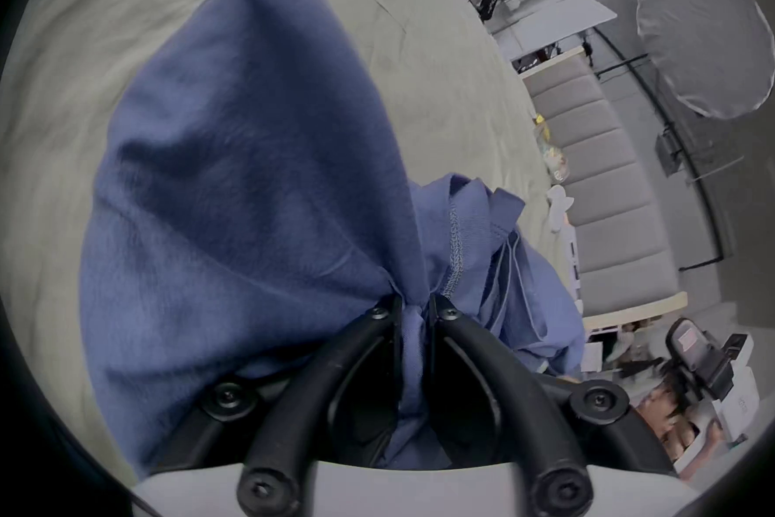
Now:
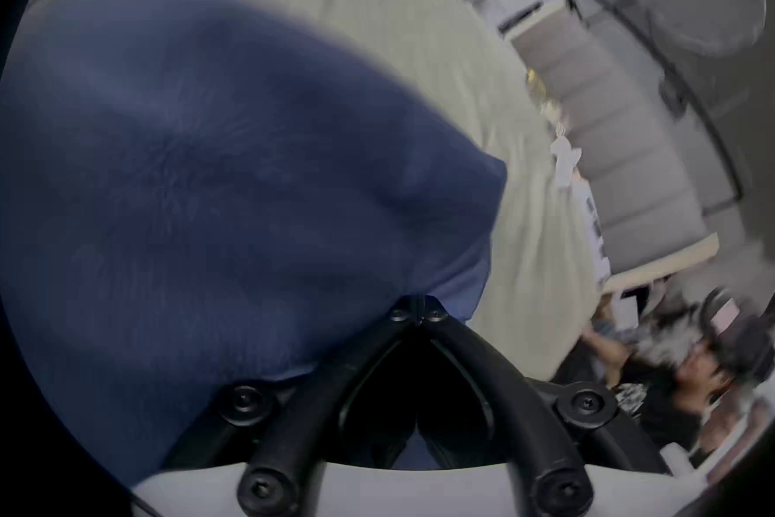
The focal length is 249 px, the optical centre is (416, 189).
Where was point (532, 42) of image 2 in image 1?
[543, 86]
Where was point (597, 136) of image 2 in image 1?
[589, 187]
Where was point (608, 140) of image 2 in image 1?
[598, 191]
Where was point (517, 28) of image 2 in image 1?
[532, 69]
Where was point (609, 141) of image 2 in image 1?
[599, 192]
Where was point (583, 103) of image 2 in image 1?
[581, 153]
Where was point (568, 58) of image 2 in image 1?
[575, 109]
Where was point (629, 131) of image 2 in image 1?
[618, 185]
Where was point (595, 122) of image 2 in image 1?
[589, 173]
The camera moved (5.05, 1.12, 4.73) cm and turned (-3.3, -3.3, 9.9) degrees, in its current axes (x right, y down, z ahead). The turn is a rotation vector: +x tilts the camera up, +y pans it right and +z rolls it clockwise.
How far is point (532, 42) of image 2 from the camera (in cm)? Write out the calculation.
Same point in image 1: (543, 86)
Lens distortion: too large to triangulate
Estimated depth ≈ 88.8 cm
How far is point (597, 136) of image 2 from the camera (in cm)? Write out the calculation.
Same point in image 1: (589, 187)
Lens distortion: too large to triangulate
Estimated depth ≈ 66.0 cm
